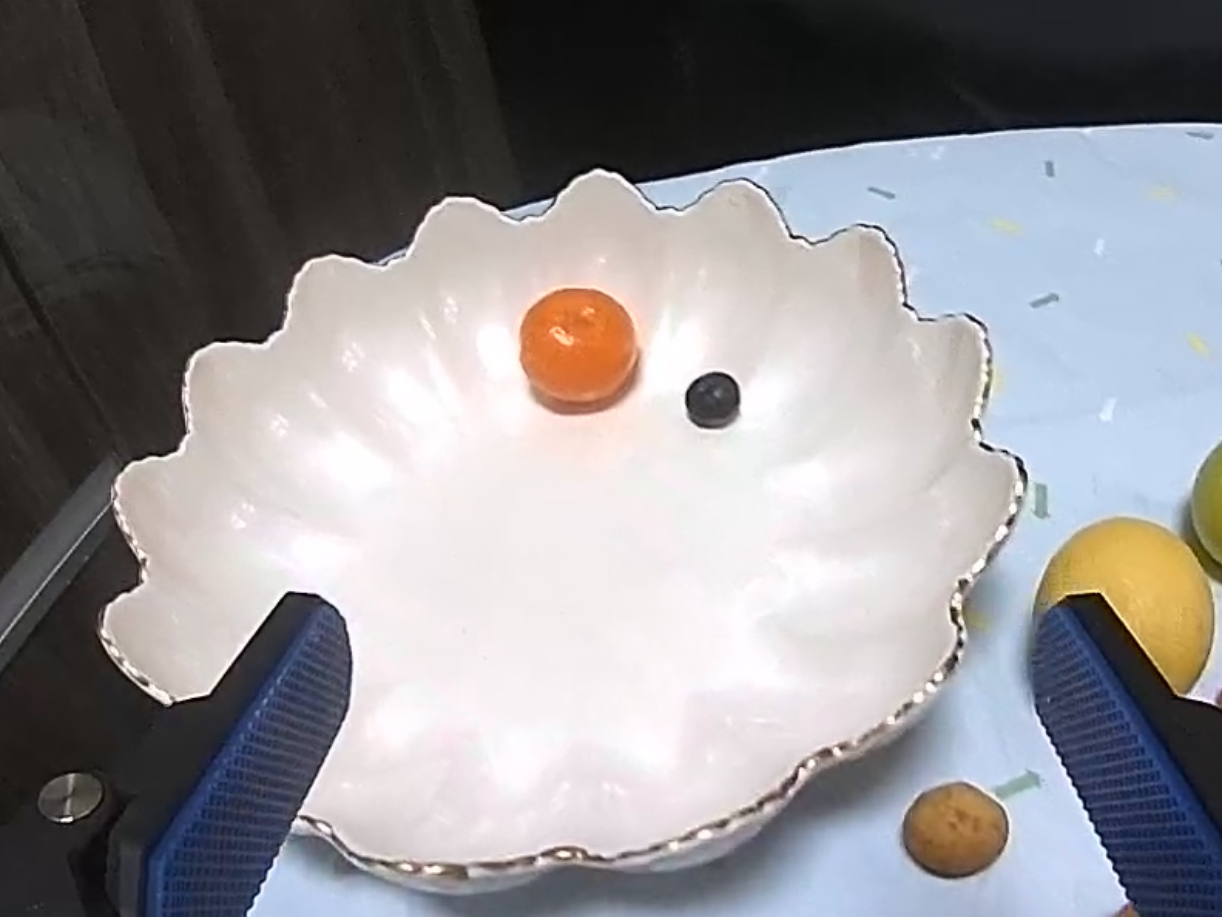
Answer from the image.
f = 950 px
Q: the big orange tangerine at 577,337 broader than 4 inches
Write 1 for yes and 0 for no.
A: 0
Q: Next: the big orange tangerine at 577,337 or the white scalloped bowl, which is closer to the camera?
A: The white scalloped bowl.
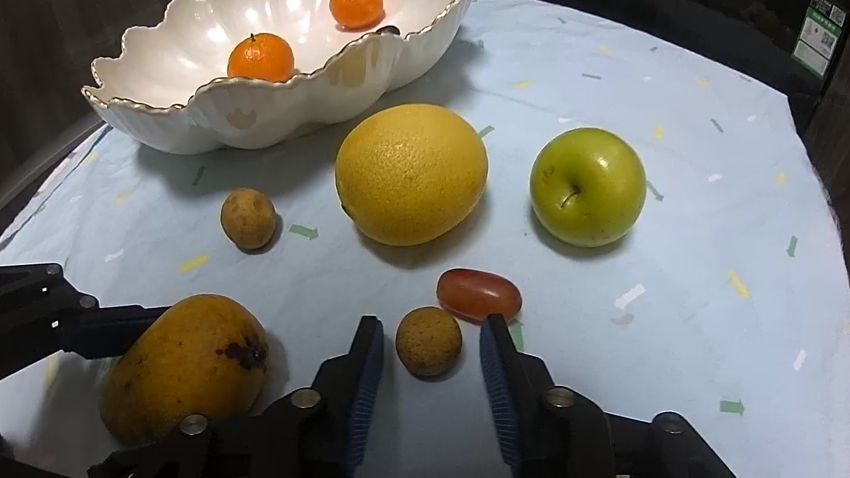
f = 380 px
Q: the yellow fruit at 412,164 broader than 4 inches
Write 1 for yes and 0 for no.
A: 0
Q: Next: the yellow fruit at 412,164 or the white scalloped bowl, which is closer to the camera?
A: The yellow fruit.
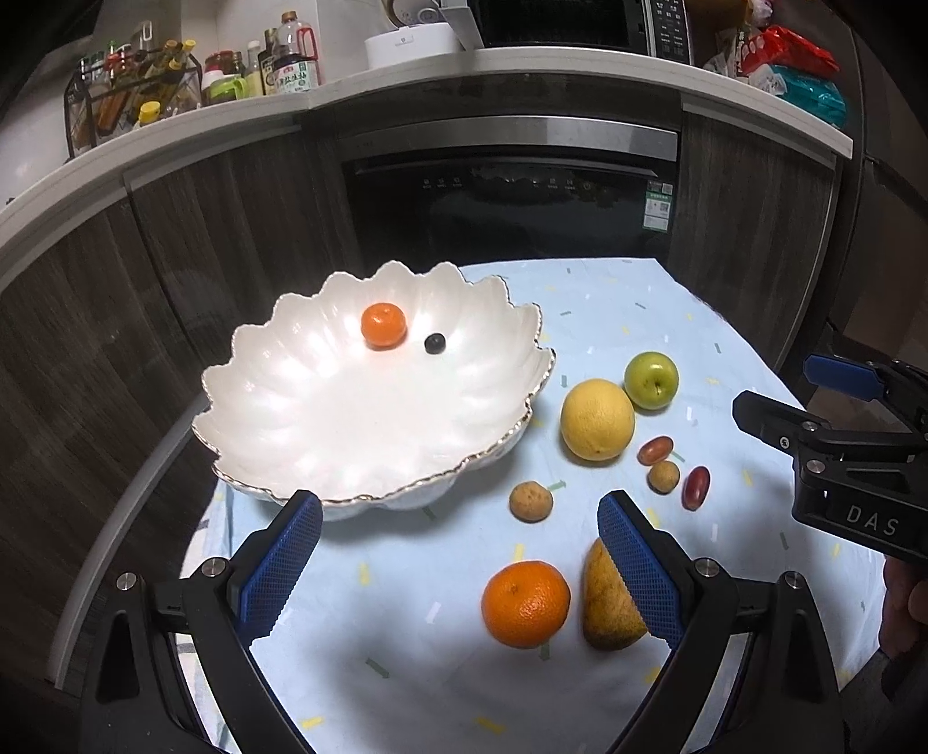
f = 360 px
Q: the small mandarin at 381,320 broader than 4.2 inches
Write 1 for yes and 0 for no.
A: 0
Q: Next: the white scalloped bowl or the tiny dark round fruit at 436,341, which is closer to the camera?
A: The white scalloped bowl.
